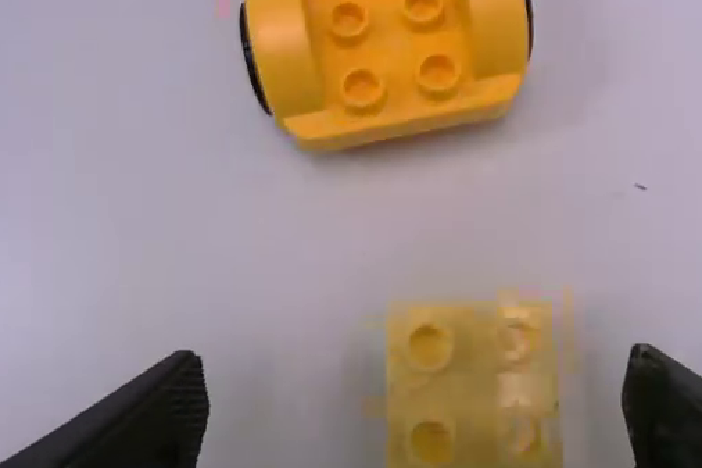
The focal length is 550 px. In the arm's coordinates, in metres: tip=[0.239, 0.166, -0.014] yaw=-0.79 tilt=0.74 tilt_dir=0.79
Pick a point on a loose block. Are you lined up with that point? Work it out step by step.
Loose block: at (475, 404)
Spot straight below the gripper: (413, 379)
Offset right in the picture ≈ 0.011 m
Offset up in the picture ≈ -0.004 m
Picture right, in the arm's axes = (cos(yaw), sin(yaw)) = (cos(-0.79), sin(-0.79)) = (0.704, -0.710)
Picture up, in the arm's axes = (-sin(yaw), cos(yaw)) = (0.710, 0.704)
Move = offset right × picture right + offset up × picture up = 0.011 × (0.704, -0.710) + (-0.004) × (0.710, 0.704) = (0.005, -0.011) m
Target = tip + move = (0.239, 0.166) + (0.005, -0.011) = (0.244, 0.155) m
Length of the move = √(0.005² + (-0.011)²) = 0.012 m
Lined up (within 0.02 m)? 0.012 < 0.02, so yes
